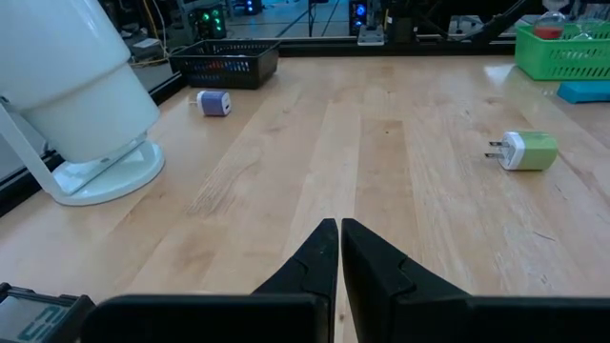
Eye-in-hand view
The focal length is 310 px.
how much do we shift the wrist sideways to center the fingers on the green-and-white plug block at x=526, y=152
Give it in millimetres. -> Close to 170 mm to the right.
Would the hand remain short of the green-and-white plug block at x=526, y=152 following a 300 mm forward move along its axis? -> nope
